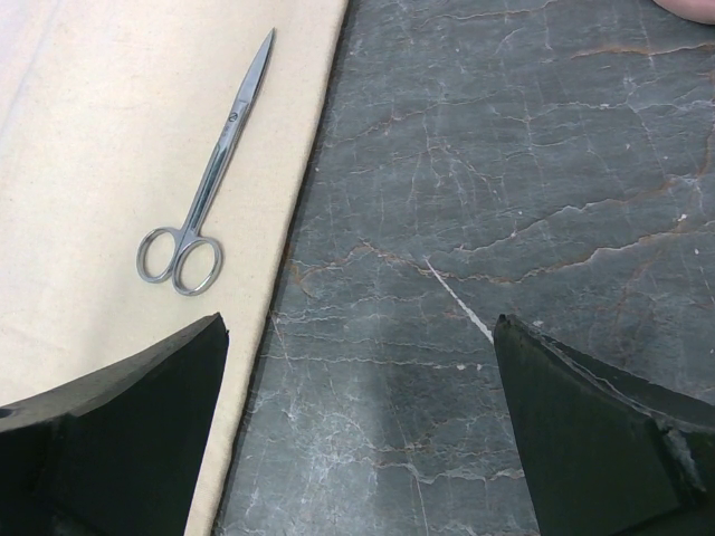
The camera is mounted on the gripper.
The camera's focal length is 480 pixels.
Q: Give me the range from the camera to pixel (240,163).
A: 26.1cm
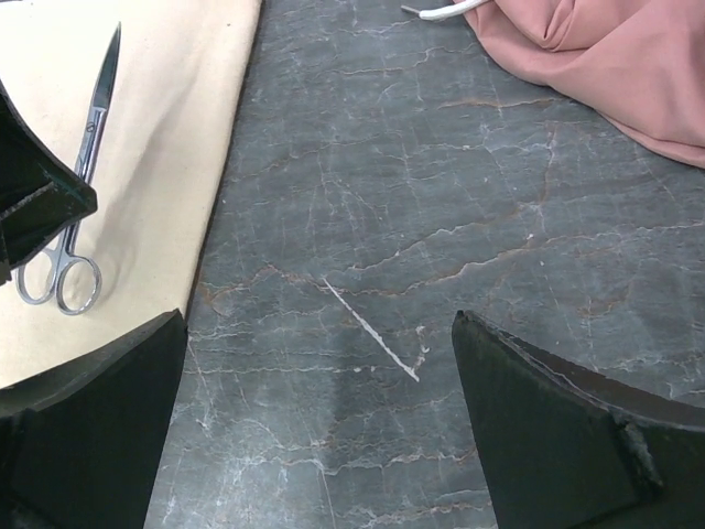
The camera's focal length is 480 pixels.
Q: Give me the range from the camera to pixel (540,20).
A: 24.7cm
